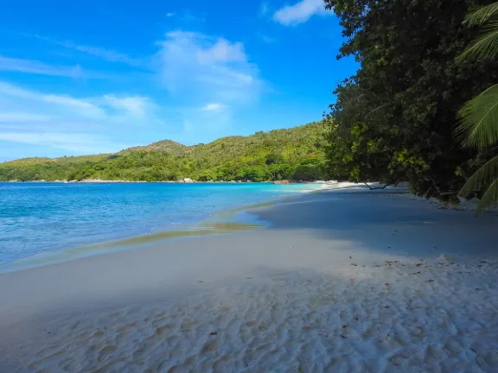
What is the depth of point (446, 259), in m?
6.611
